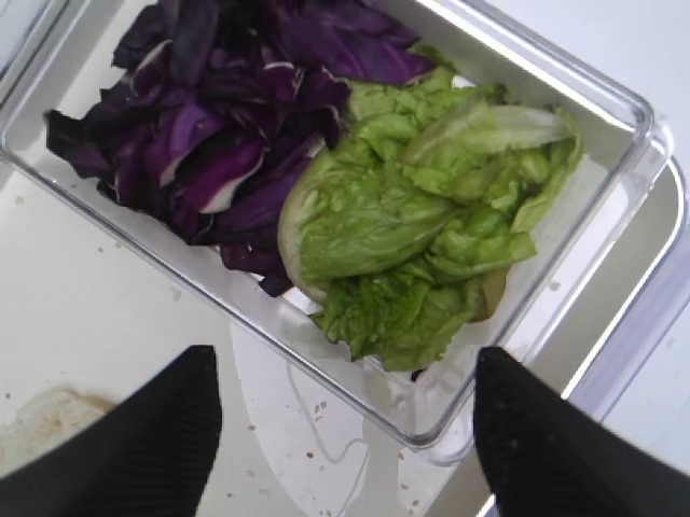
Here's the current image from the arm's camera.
After a horizontal flip of the picture, which one should I tell a viewer is the leftmost, the lettuce seen at column 415, row 222 or the purple cabbage seen at column 216, row 120?
Answer: The lettuce
Would moving the lettuce seen at column 415, row 222 a bit to the left, as the camera sees it, bring it sideways closer to the purple cabbage seen at column 216, row 120?
Answer: Yes
